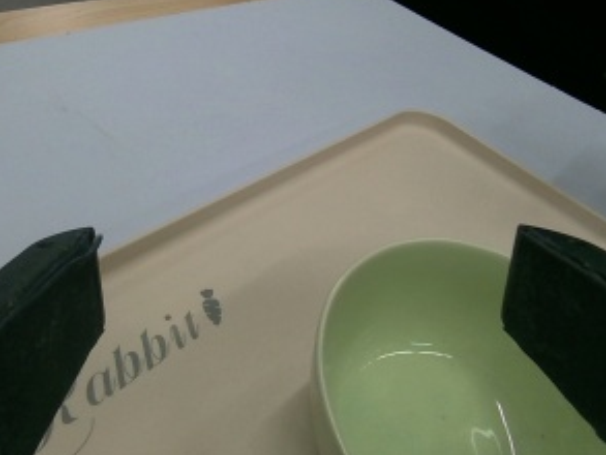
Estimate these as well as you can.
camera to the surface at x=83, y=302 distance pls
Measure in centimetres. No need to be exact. ~8 centimetres
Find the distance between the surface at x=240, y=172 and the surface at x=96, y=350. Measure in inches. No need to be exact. ~6 inches
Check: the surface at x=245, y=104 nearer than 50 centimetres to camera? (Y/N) Y
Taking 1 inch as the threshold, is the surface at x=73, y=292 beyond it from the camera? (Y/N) Y
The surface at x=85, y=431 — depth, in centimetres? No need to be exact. ~16 centimetres
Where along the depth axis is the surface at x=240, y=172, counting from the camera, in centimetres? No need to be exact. ~29 centimetres
